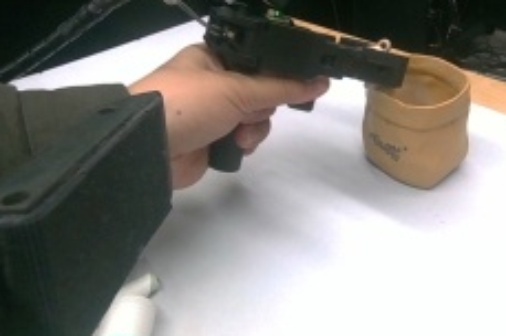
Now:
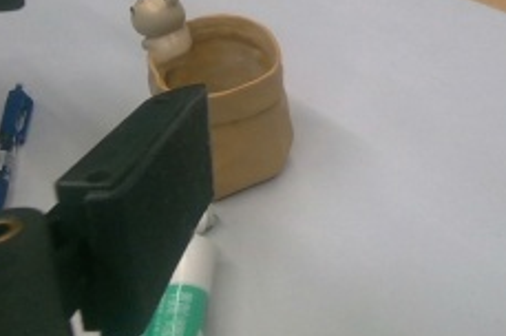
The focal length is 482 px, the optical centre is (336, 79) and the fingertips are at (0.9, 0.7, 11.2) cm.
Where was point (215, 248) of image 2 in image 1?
[156, 308]
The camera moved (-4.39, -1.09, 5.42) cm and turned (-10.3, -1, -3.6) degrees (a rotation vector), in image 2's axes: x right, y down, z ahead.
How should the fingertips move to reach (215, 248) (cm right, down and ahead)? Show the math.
In image 1: (156, 308)
Lens distortion: small
Without the rotation = (156, 308) rotated by (10.3, 1, 3.6) degrees = (166, 198)
Parallax in y = 198 - 248 = -50 px
Pixels from centre = 198 - 79 = 119 px
Depth = (focal length * move down - pixels from centre * move ahead) / parallax = (482 * (-1.09) - 119 * 5.42) / (-50) = (-525.38 - 644.98) / (-50) = -1170.36 / (-50) = 23.4 cm
Right of the camera = (x - centre x) * depth / focal length = (215 - 336) * 23.4 / 482 = -5.9 cm
Down from the camera = (y - centre y) * depth / focal length = (248 - 79) * 23.4 / 482 = 8.2 cm
From the fingertips = (right, down, depth) - fingertips = (-5.9, 8.2, 23.4) - (0.9, 0.7, 11.2) = (-6.8, 7.5, 12.2) cm
If I closed now, would that point be between the fingertips? no
